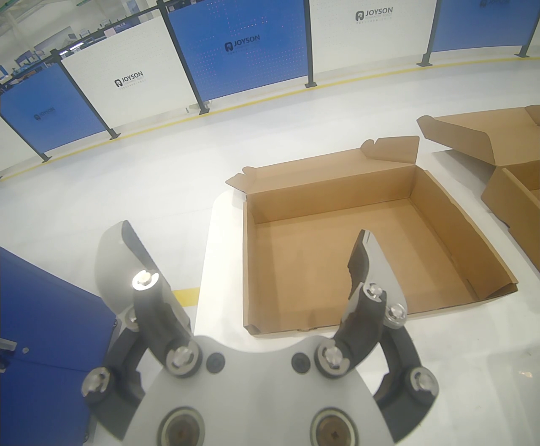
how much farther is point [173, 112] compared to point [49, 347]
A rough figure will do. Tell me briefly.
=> 2.4 meters, approximately.
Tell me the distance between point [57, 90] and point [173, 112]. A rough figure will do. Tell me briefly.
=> roughly 1.6 meters
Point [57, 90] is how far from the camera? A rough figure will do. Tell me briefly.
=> Somewhere near 2.6 meters.
